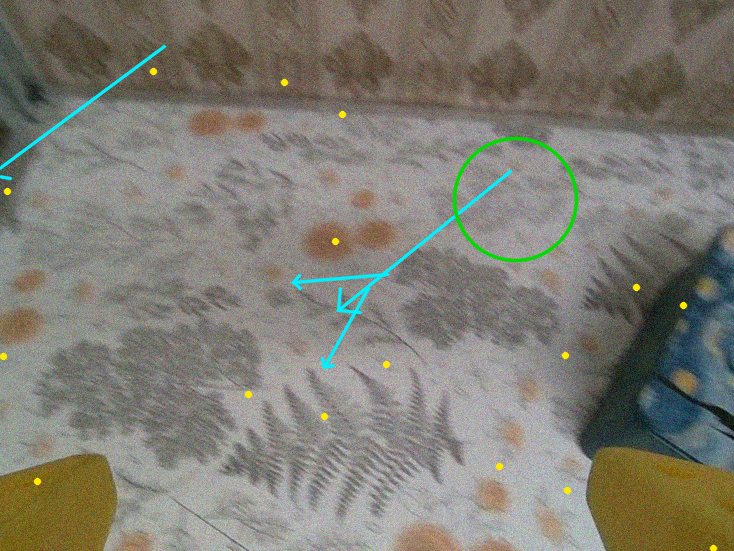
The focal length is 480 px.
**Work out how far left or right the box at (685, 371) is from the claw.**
0.187 m to the right

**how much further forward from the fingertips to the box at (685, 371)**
approx. 0.151 m

